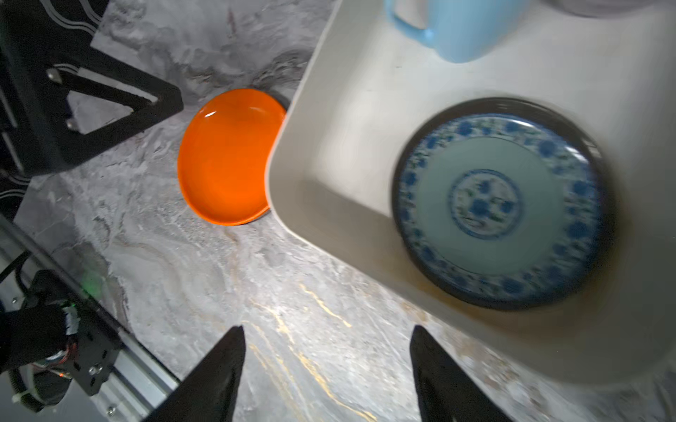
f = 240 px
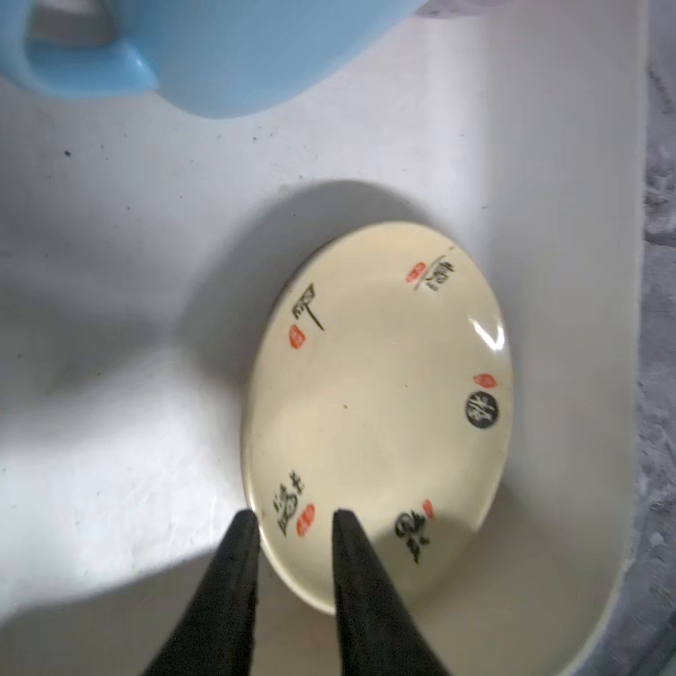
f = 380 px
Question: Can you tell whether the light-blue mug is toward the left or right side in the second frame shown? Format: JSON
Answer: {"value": "left"}

